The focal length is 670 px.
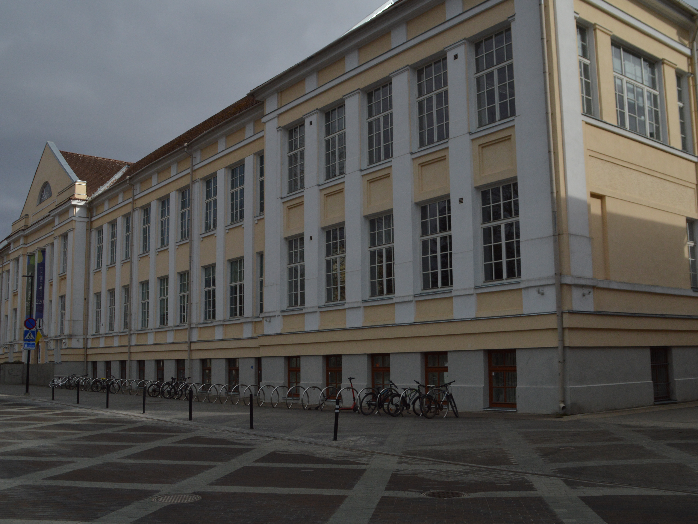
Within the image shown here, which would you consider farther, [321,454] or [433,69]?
[433,69]

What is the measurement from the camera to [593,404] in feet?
51.5

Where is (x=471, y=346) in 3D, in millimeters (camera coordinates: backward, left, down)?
(-17218, -3121, 2157)

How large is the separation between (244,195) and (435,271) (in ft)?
38.2

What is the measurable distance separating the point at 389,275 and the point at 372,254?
1101 mm

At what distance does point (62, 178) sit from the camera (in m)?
46.0

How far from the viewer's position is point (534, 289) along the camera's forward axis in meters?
15.9

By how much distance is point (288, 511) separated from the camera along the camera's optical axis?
23.9 ft

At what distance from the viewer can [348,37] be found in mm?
21730

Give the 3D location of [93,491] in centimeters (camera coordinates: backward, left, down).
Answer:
(-844, 321, 288)

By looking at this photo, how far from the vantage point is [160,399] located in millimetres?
27755

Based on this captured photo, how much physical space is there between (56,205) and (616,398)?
132 ft

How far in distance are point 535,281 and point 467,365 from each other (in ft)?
9.66

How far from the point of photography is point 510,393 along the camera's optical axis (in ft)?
54.3

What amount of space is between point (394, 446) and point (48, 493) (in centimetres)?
596

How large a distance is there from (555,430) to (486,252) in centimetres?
566

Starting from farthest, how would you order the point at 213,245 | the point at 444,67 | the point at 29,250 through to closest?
the point at 29,250, the point at 213,245, the point at 444,67

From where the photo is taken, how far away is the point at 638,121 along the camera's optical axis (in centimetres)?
1926

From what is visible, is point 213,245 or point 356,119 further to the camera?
point 213,245

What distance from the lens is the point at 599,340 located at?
16161 millimetres

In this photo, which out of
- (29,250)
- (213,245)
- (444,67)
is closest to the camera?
(444,67)

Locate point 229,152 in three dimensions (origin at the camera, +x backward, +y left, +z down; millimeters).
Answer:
(-29026, 5176, -4737)
